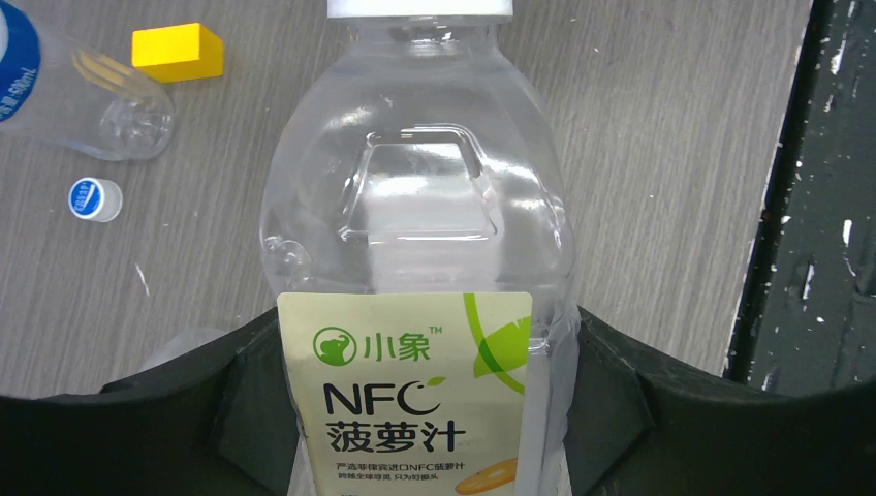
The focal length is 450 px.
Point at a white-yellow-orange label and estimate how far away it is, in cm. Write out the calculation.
Position in the image: (406, 362)
Edge pixels: (293, 394), (523, 394)
Size in pixels = 523 - 293 = 230 px
True size ≈ 5.0 cm
Depth = focal length · true size / size in pixels = 450 · 5.0 / 230 = 9.8 cm
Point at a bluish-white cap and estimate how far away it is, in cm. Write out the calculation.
Position in the image: (95, 193)
Edge pixels: (91, 220), (98, 179)
Size in pixels = √((98 - 91)² + (220 - 179)²) = 42 px
True size ≈ 2.9 cm
Depth = focal length · true size / size in pixels = 450 · 2.9 / 42 = 31.1 cm
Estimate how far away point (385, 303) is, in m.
0.09
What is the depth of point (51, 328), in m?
0.32
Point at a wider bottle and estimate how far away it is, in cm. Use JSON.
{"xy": [414, 212], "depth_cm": 8.6}
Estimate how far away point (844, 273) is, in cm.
23.5
